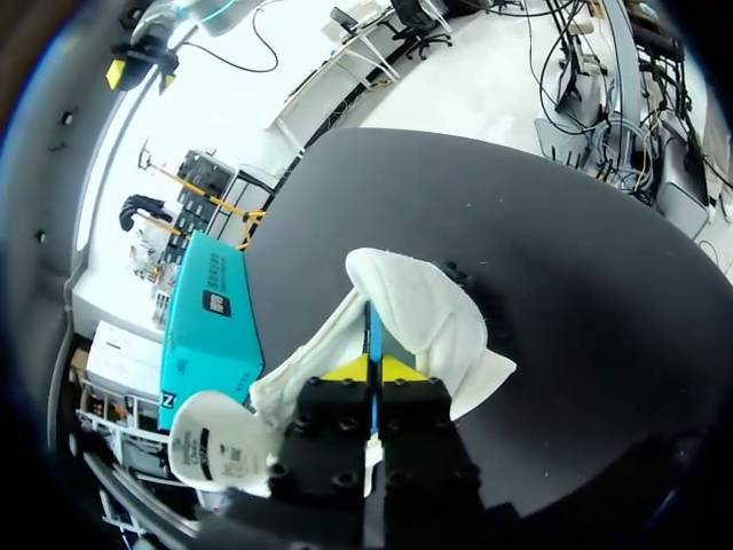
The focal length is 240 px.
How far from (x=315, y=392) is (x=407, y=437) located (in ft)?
0.12

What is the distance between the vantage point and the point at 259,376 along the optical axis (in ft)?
1.08

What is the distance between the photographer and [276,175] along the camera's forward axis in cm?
273.8

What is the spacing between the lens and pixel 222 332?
0.32m

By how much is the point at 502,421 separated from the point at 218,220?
10.647ft

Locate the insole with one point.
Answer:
(373,334)

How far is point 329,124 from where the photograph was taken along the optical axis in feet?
8.81

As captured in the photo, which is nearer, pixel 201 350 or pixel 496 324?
pixel 496 324

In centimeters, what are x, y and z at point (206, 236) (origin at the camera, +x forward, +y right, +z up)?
(52.1, -43.0, 8.8)

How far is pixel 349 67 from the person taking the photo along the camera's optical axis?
2259 mm

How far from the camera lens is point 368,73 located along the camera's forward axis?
243.7 centimetres

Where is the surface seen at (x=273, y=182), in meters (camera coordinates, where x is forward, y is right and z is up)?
(2.763, -1.254, 1.116)

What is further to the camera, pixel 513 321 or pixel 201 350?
pixel 201 350

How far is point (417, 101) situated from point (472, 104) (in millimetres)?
622

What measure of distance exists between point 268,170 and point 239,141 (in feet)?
1.79

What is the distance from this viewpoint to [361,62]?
7.455ft

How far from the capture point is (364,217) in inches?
11.52

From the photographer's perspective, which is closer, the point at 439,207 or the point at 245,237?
the point at 439,207
